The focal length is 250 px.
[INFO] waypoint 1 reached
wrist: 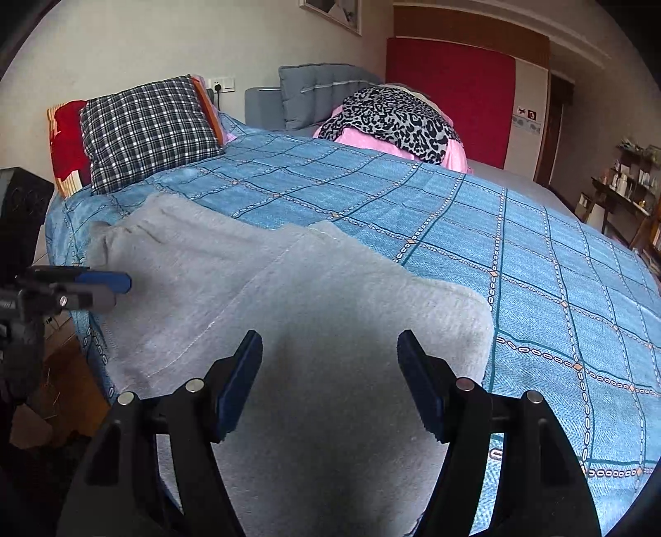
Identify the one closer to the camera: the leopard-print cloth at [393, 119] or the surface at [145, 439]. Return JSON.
{"result": "surface at [145, 439]"}
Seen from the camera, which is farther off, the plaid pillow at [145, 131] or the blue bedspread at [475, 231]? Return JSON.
{"result": "plaid pillow"}
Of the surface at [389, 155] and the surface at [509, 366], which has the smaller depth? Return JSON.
{"result": "surface at [509, 366]"}
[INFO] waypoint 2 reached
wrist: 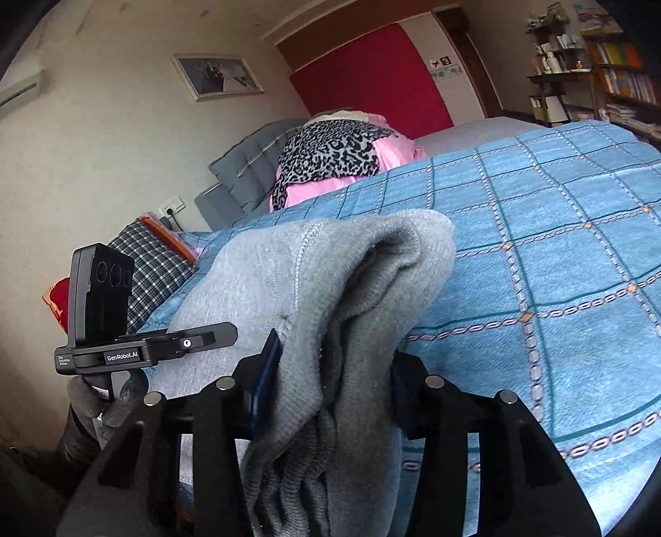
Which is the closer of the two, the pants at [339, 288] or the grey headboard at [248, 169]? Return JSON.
{"result": "pants"}
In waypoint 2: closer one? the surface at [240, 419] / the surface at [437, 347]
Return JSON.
{"result": "surface at [240, 419]"}
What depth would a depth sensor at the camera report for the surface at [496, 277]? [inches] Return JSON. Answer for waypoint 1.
{"result_in": 11.3}
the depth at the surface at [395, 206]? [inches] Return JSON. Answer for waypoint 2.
{"result_in": 20.7}
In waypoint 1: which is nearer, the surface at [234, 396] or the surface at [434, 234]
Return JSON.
{"result": "surface at [234, 396]"}
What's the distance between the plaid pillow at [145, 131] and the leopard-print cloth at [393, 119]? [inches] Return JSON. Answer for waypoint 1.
{"result_in": 37.7}
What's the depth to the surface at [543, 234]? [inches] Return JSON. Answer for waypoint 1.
{"result_in": 16.2}
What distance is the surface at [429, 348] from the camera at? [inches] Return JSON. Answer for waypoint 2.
{"result_in": 8.3}
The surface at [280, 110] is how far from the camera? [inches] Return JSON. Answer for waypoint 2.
{"result_in": 98.2}
